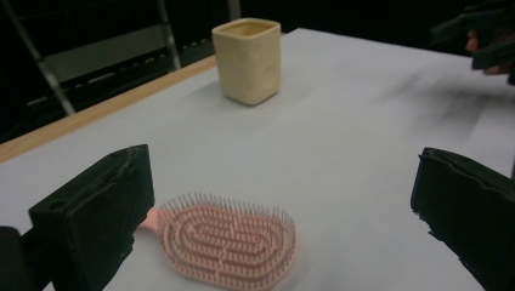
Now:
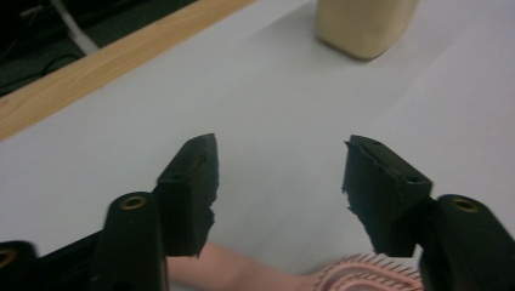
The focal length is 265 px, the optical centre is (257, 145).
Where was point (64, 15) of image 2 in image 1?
[64, 101]
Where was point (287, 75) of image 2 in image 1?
[199, 117]
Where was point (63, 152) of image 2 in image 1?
[39, 167]
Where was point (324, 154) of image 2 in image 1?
[210, 158]
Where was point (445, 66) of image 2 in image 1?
[303, 106]
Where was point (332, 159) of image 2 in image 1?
[214, 160]
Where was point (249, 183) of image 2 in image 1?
[157, 176]
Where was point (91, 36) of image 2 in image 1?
hidden
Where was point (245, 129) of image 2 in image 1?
[163, 148]
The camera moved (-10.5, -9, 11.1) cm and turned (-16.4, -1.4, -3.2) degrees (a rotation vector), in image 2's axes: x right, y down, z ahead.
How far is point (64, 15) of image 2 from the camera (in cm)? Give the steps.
Match in image 1: (64, 101)
Lens distortion: small
Corrected for the turn = (64, 101) rotated by (16.4, 1.4, 3.2) degrees = (60, 6)
Parallax in y = 6 - 15 = -9 px, too small to triangulate
Depth ~ 127.6 cm
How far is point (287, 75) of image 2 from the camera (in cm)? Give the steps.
Match in image 1: (199, 117)
Lens distortion: small
Corrected for the turn = (199, 117) rotated by (16.4, 1.4, 3.2) degrees = (206, 33)
Parallax in x = 206 - 287 = -81 px
Pixels from centre = 206 - 257 = -51 px
Depth = (focal length * move right - pixels from centre * move ahead) / parallax = (265 * (-10.5) - (-51) * 11.1) / (-81) = (-2782.5 - (-566.1)) / (-81) = -2216.4 / (-81) = 27.4 cm
